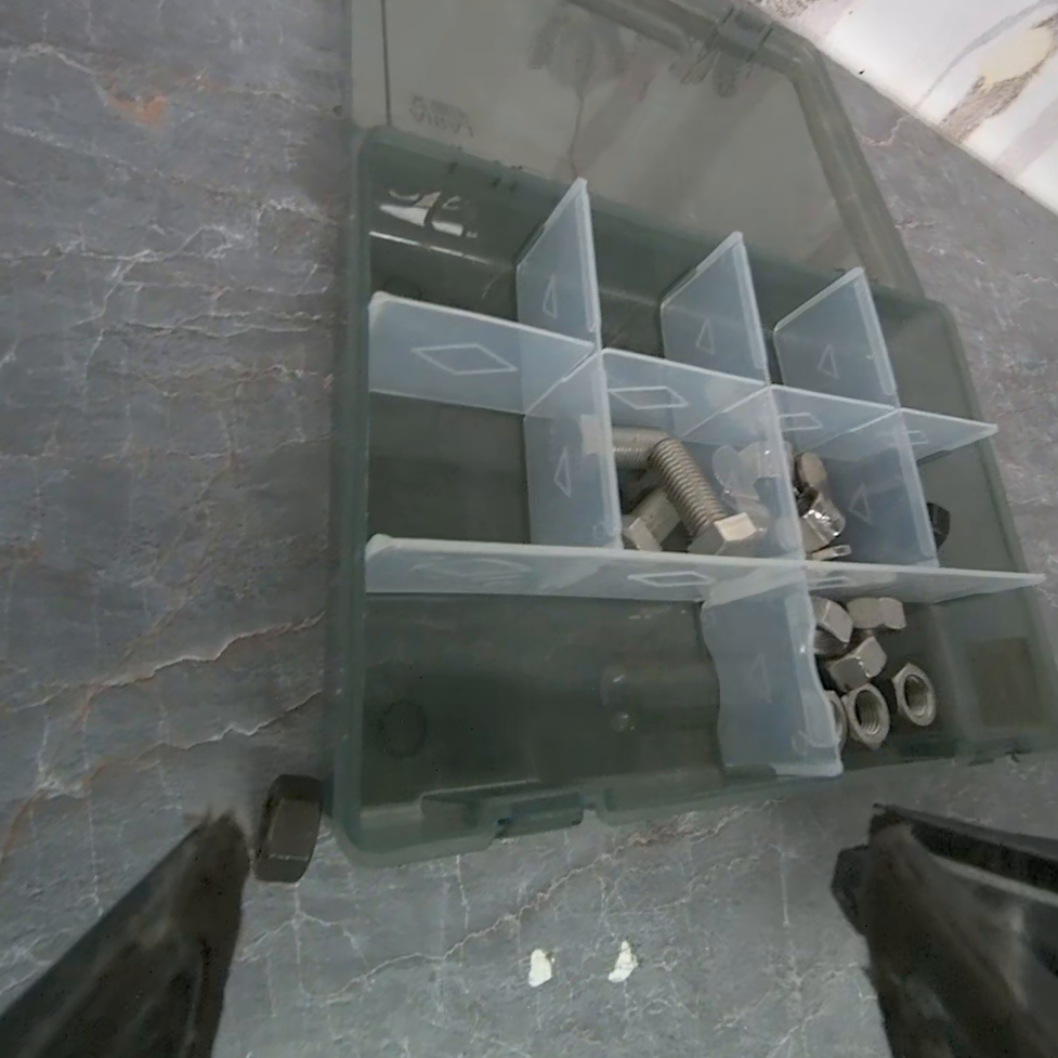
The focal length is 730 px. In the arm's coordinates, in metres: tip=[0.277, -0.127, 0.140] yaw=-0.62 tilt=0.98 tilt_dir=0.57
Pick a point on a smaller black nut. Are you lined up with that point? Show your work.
Smaller black nut: at (287, 828)
Where the gripper would land if lowered straight down: (358, 833)
Offset right in the image ~ -0.011 m
Offset up in the image ~ 0.000 m
Image right, in the arm's axes = (cos(yaw), sin(yaw)) = (cos(-0.62), sin(-0.62)) = (0.814, -0.581)
Image up, in the arm's axes = (-sin(yaw), cos(yaw)) = (0.581, 0.814)
Move = offset right * image right + offset up * image up = -0.011 * (0.814, -0.581) + 0.000 * (0.581, 0.814) = (-0.009, 0.006) m
New position = tip + move = (0.277, -0.127) + (-0.009, 0.006) = (0.268, -0.121) m
Length of the move = sqrt((-0.009)**2 + 0.006**2) = 0.011 m
Lined up (within 0.02 m)? 0.011 < 0.02, so yes
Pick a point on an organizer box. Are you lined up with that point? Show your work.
Organizer box: at (352, 592)
Where the gripper would land if lowered straight down: (358, 833)
Offset right in the image ~ -0.007 m
Offset up in the image ~ 0.050 m
Image right, in the arm's axes = (cos(yaw), sin(yaw)) = (cos(-0.62), sin(-0.62)) = (0.814, -0.581)
Image up, in the arm's axes = (-sin(yaw), cos(yaw)) = (0.581, 0.814)
Move = offset right * image right + offset up * image up = -0.007 * (0.814, -0.581) + 0.050 * (0.581, 0.814) = (0.023, 0.045) m
New position = tip + move = (0.277, -0.127) + (0.023, 0.045) = (0.300, -0.082) m
Length of the move = sqrt(0.023**2 + 0.045**2) = 0.051 m
Lined up (within 0.02 m)? 0.051 >= 0.02, so no
